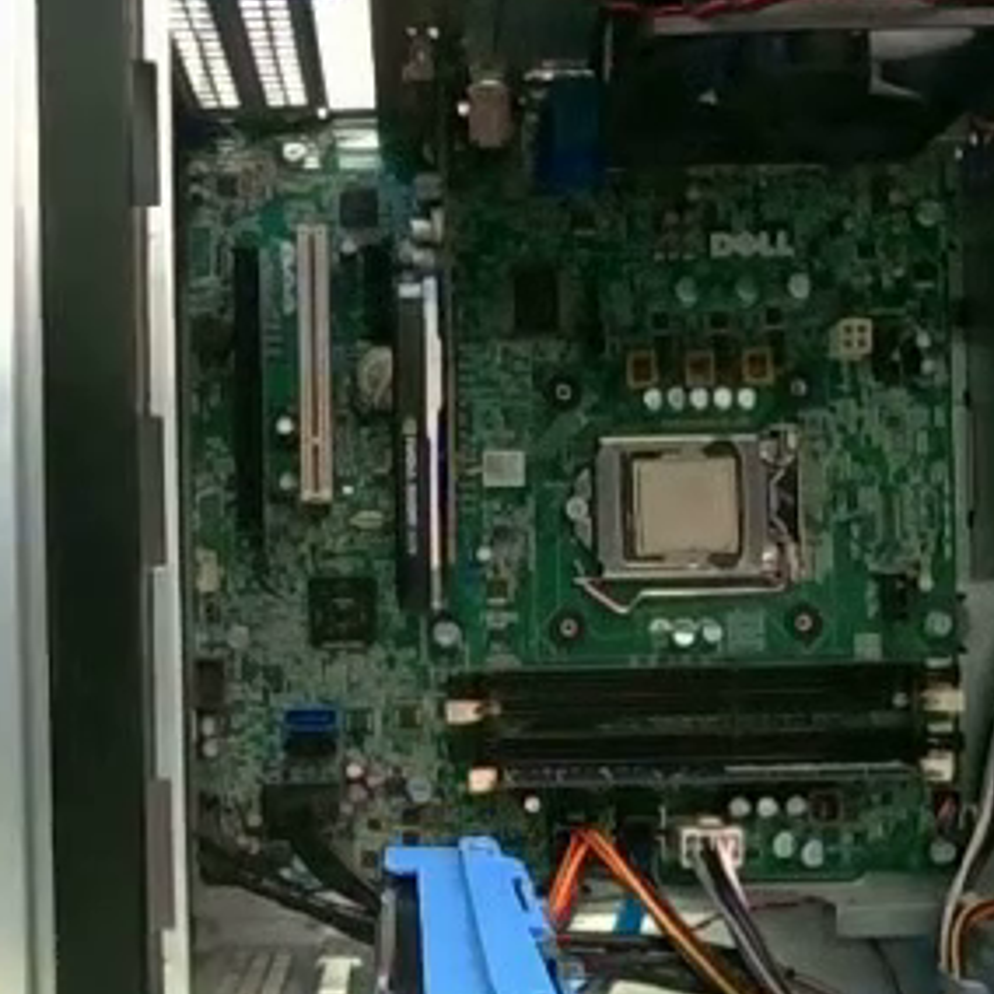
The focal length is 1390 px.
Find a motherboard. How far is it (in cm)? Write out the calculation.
Location: (568, 484)
Endpoints: (559, 840), (577, 189)
Apparent size = √((577 - 559)² + (840 - 189)²) = 651 px
Actual size ≈ 20.5 cm
Depth = focal length × actual size / apparent size = 1390 × 20.5 / 651 = 43.8 cm
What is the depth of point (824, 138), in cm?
36.8
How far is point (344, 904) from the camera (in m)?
0.385
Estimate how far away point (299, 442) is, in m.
0.435
